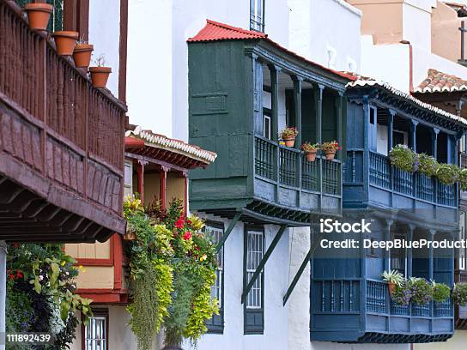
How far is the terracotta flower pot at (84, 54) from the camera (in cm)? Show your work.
Opposite edges: (83, 42), (83, 68)
Physical span: about 21.8 cm
Span in the image = 68 - 42 = 26 px
Focal length: about 1570 px
Distance = focal length * physical span / span in the image = 1570 * 21.8 / 26 = 1316.4 cm
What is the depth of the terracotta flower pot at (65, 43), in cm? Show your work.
Opposite edges: (53, 36), (78, 36)
Physical span: about 20.8 cm
Span in the image = 78 - 53 = 25 px
Distance = focal length * physical span / span in the image = 1570 * 20.8 / 25 = 1306.2 cm
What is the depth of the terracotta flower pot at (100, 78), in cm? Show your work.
Opposite edges: (89, 71), (112, 71)
Physical span: about 20.1 cm
Span in the image = 112 - 89 = 23 px
Distance = focal length * physical span / span in the image = 1570 * 20.1 / 23 = 1372.0 cm
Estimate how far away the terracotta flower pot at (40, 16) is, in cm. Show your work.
Opposite edges: (38, 2), (38, 30)
Physical span: about 21.3 cm
Span in the image = 30 - 2 = 28 px
Distance = focal length * physical span / span in the image = 1570 * 21.3 / 28 = 1194.3 cm
